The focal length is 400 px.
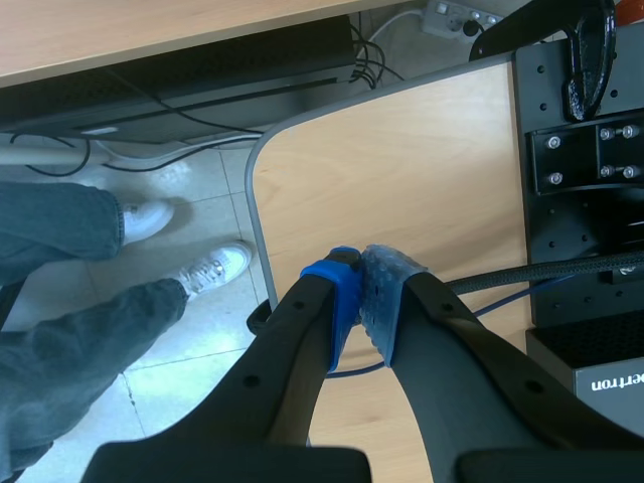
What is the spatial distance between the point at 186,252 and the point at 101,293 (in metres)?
0.275

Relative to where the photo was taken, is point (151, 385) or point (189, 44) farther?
point (151, 385)

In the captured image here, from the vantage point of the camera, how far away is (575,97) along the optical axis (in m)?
0.319

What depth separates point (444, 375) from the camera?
8.4cm

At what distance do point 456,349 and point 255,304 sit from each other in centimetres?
106.4

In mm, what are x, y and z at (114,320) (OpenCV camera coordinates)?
(-434, 147, 811)

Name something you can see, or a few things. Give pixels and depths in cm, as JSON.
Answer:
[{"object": "wooden desk", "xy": [423, 171], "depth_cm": 34.4}]

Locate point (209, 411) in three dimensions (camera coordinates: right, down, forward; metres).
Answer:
(-0.018, 0.025, 0.061)

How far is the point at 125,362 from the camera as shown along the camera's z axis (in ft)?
2.672

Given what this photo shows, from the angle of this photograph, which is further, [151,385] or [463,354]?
[151,385]

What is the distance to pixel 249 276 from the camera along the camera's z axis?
1091 millimetres

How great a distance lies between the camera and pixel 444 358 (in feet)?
0.273

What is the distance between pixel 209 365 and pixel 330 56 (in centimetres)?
93.5

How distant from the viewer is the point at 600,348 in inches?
12.67

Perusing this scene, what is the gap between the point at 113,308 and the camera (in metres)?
0.843

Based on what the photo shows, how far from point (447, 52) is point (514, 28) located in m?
0.715

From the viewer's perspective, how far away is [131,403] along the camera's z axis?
1.163 m

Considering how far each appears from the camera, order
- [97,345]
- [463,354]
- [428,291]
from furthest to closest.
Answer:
[97,345]
[428,291]
[463,354]
